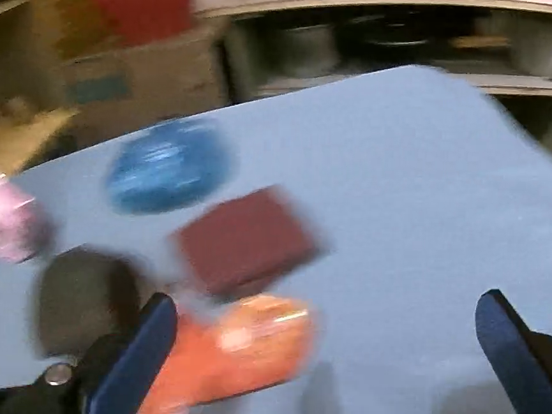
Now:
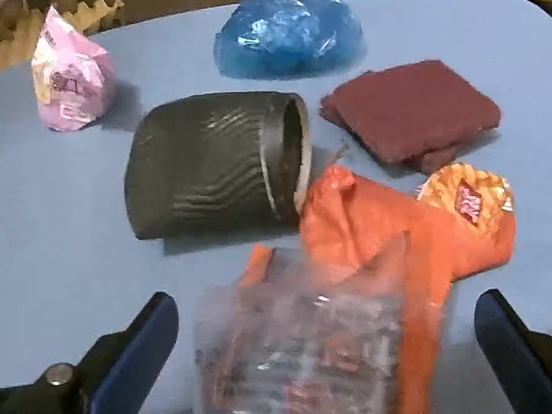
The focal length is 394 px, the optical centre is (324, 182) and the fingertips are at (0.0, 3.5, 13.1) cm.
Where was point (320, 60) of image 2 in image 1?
[189, 192]
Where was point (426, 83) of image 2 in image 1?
[248, 219]
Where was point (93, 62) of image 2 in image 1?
[20, 212]
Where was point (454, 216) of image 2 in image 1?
[236, 345]
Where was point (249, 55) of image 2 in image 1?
[129, 198]
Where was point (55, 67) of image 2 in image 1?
out of view
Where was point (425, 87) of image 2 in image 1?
[245, 224]
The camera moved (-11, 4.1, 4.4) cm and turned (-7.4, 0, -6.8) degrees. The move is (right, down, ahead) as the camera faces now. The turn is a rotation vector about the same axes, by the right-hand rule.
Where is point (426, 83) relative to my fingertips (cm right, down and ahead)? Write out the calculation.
Match in image 1: (248, 219)
Lens distortion: small
Without the rotation = (248, 219) rotated by (7.4, 0, 6.8) degrees = (247, 159)
Parallax in x = 247 - 426 = -179 px
Pixels from centre = 247 - 324 = -77 px
Depth = (focal length * move right - pixels from centre * move ahead) / parallax = (394 * (-11) - (-77) * 4.4) / (-179) = (-4334 - (-338.8)) / (-179) = -3995.2 / (-179) = 22.3 cm
Right of the camera ~ 6.1 cm
Down from the camera ~ -5.9 cm
Offset = (right, down, depth) - fingertips = (6.1, -5.9, 22.3) - (0.0, 3.5, 13.1) = (6.1, -9.4, 9.2) cm
Between the fingers? no
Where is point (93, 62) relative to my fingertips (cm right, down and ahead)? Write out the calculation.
Match in image 1: (20, 212)
Lens distortion: too large to triangulate
Estimated depth ~ 20.2 cm
Right of the camera ~ -14.0 cm
Down from the camera ~ -7.3 cm
Offset = (right, down, depth) - fingertips = (-14.0, -7.3, 20.2) - (0.0, 3.5, 13.1) = (-14.0, -10.8, 7.1) cm
Between the fingers? no
